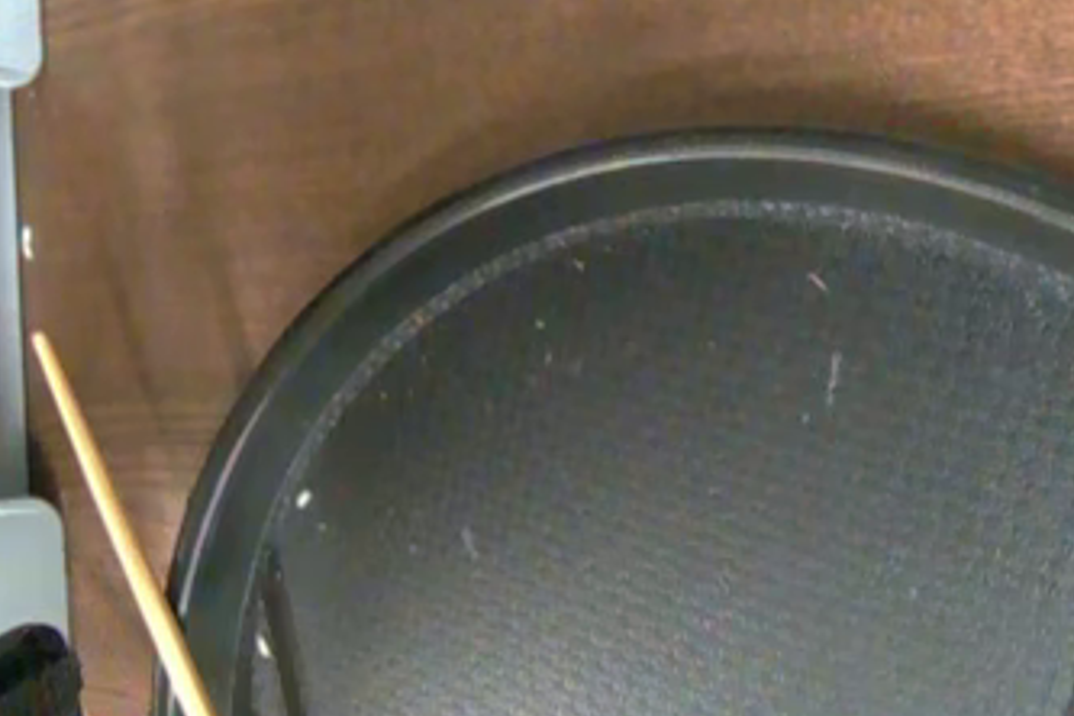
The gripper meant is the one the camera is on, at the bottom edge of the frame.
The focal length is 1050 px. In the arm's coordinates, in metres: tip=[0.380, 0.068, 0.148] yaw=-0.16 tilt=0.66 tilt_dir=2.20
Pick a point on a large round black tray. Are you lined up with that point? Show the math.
Large round black tray: pixel (836, 469)
Going straight down, the gripper lands at: (908, 475)
Gap right in the picture ≈ -0.015 m
Gap up in the picture ≈ 0.001 m
Picture right, in the arm's axes = (cos(yaw), sin(yaw)) = (cos(-0.16), sin(-0.16)) = (0.987, -0.159)
Picture up, in the arm's axes = (-sin(yaw), cos(yaw)) = (0.159, 0.987)
Move = gap right × picture right + gap up × picture up = -0.015 × (0.987, -0.159) + 0.001 × (0.159, 0.987) = (-0.015, 0.003) m
Goal = tip + move = (0.380, 0.068) + (-0.015, 0.003) = (0.365, 0.071) m
Length of the move = √((-0.015)² + 0.003²) = 0.015 m
Lined up (within 0.02 m)? 0.015 < 0.02, so yes
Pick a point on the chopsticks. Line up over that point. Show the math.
Chopsticks: pixel (114, 533)
Going straight down, the gripper lands at: (908, 475)
Gap right in the picture ≈ -0.248 m
Gap up in the picture ≈ -0.037 m
Picture right, in the arm's axes = (cos(yaw), sin(yaw)) = (cos(-0.16), sin(-0.16)) = (0.987, -0.159)
Picture up, in the arm's axes = (-sin(yaw), cos(yaw)) = (0.159, 0.987)
Move = gap right × picture right + gap up × picture up = -0.248 × (0.987, -0.159) + (-0.037) × (0.159, 0.987) = (-0.251, 0.003) m
Goal = tip + move = (0.380, 0.068) + (-0.251, 0.003) = (0.129, 0.071) m
Length of the move = √((-0.251)² + 0.003²) = 0.251 m
Lined up to begin with (within 0.02 m)? 0.251 ≥ 0.02, so no
